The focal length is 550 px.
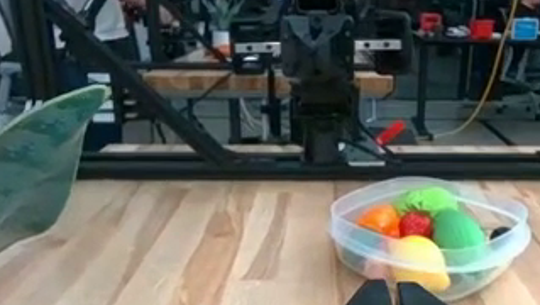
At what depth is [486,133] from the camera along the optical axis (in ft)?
13.429

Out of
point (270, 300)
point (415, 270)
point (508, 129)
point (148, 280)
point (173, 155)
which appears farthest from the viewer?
point (508, 129)

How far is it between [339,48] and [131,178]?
36.4 centimetres

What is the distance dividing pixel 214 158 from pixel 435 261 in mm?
414

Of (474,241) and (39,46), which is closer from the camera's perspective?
(474,241)

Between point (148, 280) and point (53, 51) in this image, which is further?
point (53, 51)

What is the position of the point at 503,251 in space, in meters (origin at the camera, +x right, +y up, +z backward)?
(0.192, -0.081, -0.425)

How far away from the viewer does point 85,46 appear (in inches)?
29.35

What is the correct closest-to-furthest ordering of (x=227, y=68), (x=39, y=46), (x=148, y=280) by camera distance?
(x=148, y=280) → (x=39, y=46) → (x=227, y=68)

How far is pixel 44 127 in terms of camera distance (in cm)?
10.2

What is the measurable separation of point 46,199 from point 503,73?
15.047 feet

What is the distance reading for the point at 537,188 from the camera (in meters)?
0.683

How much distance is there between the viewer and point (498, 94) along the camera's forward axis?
445.5 centimetres

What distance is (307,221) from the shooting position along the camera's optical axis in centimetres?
61.2

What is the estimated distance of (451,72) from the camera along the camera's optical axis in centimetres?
446.8

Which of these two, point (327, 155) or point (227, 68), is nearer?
point (327, 155)

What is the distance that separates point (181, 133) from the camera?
0.758m

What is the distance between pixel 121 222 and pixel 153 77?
46.91 inches

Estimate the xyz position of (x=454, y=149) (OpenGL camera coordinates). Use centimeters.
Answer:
(29.5, 0.5, -85.4)

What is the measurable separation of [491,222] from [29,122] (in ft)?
1.656

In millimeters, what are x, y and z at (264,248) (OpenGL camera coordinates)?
(-4, -96, -549)

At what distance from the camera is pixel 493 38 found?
3.806m

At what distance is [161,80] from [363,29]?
127.5 centimetres
